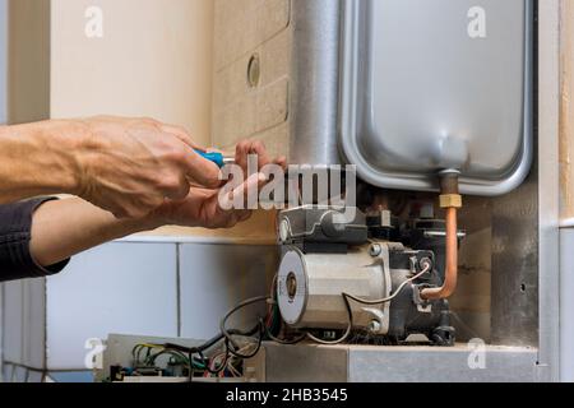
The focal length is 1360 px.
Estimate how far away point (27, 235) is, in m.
1.565
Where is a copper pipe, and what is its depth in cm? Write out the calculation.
Location: (450, 236)
Edge pixels: (443, 297), (453, 171)
Size in pixels = √((453 − 443)² + (297 − 171)²) = 126 px
Actual size ≈ 13.4 cm
Distance = focal length × actual size / size in pixels = 1360 × 13.4 / 126 = 144.6 cm
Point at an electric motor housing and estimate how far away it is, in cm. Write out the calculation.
Location: (362, 282)
Edge pixels: (278, 276), (448, 305)
Size in pixels = √((448 − 278)² + (305 − 276)²) = 172 px
Actual size ≈ 18.1 cm
Distance = focal length × actual size / size in pixels = 1360 × 18.1 / 172 = 143.1 cm
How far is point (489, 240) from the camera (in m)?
1.557
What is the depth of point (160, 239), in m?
1.875
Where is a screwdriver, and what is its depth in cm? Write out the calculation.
Location: (216, 158)
Edge pixels: (195, 152), (234, 163)
Size in pixels = √((234 − 195)² + (163 − 152)²) = 41 px
Actual size ≈ 4.0 cm
Distance = focal length × actual size / size in pixels = 1360 × 4.0 / 41 = 132.7 cm
